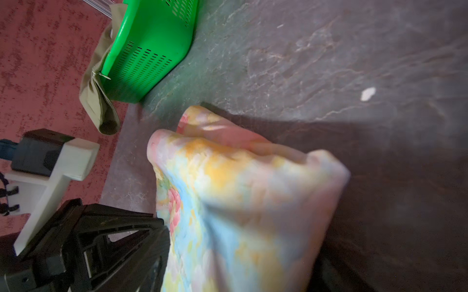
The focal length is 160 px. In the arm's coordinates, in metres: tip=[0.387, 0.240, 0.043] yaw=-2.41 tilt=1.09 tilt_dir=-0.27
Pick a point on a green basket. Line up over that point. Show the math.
Green basket: pixel (153, 39)
Going straight down, the gripper lands at: (261, 230)
Error right in the image ≈ -0.128 m
Error up in the image ≈ 0.235 m
Image right, in the arm's axes = (cos(yaw), sin(yaw)) = (cos(-2.41), sin(-2.41)) = (-0.744, -0.668)
Image up, in the arm's axes = (-sin(yaw), cos(yaw)) = (0.668, -0.744)
Move = error right · image right + error up · image up = -0.128 · (-0.744, -0.668) + 0.235 · (0.668, -0.744) = (0.252, -0.089) m
Target = tip + move = (0.387, 0.240) + (0.252, -0.089) = (0.639, 0.151) m
Distance to move = √(0.252² + (-0.089)²) = 0.267 m
Lined up before moving (within 0.02 m)? 0.267 ≥ 0.02, so no
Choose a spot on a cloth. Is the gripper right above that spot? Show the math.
Cloth: pixel (100, 108)
Going straight down, the gripper lands at: (261, 230)
Error right in the image ≈ -0.303 m
Error up in the image ≈ 0.188 m
Image right, in the arm's axes = (cos(yaw), sin(yaw)) = (cos(-2.41), sin(-2.41)) = (-0.744, -0.668)
Image up, in the arm's axes = (-sin(yaw), cos(yaw)) = (0.668, -0.744)
Move = error right · image right + error up · image up = -0.303 · (-0.744, -0.668) + 0.188 · (0.668, -0.744) = (0.351, 0.063) m
Target = tip + move = (0.387, 0.240) + (0.351, 0.063) = (0.738, 0.303) m
Distance to move = √(0.351² + 0.063²) = 0.357 m
Lined up (within 0.02 m)? 0.357 ≥ 0.02, so no
